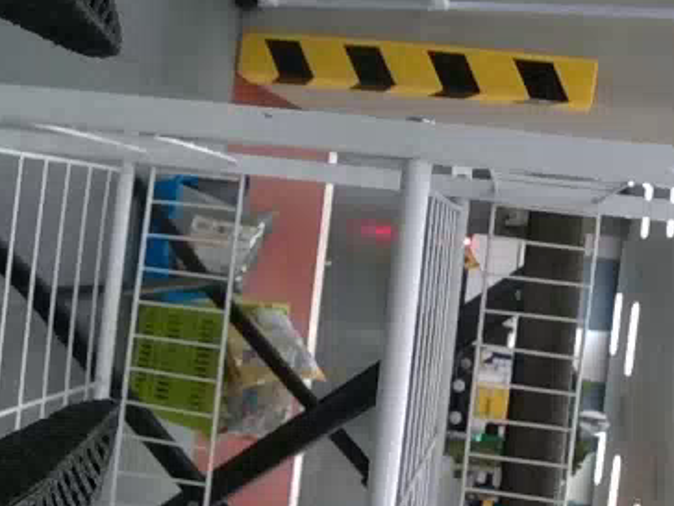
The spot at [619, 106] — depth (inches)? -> 58.0 inches
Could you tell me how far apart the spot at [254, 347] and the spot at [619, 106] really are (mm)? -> 906 millimeters
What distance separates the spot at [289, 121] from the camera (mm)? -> 305 millimeters
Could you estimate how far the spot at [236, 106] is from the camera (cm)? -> 31.1 centimeters
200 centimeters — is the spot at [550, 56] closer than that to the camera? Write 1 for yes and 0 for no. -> 1
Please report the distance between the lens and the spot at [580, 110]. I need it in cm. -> 152.6 centimeters
